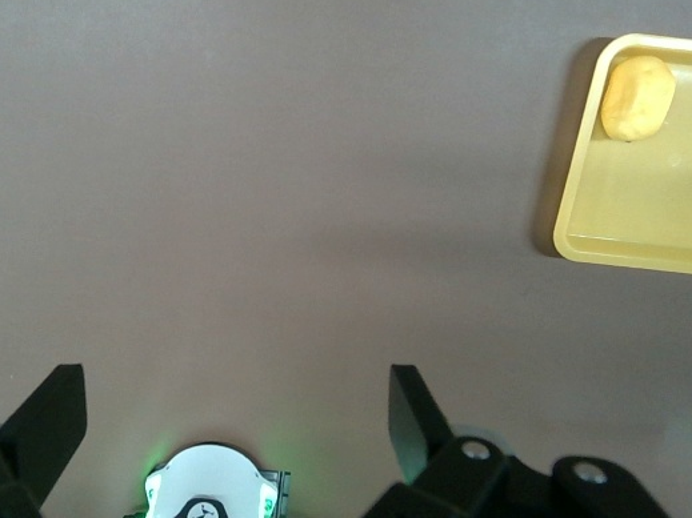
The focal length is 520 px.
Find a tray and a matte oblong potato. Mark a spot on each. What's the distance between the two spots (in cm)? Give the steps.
Tray: at (627, 205), depth ≈ 61.6 cm
Matte oblong potato: at (642, 85), depth ≈ 55.4 cm
Offset across the image ≈ 13.3 cm
Depth offset = 61.6 − 55.4 = 6.2 cm
Straight-line distance = √(offset across the image² + depth offset²) = √(13.3² + 6.2²) = 14.7 cm
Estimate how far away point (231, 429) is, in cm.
71.4
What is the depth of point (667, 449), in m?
0.688
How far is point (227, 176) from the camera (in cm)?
63.1
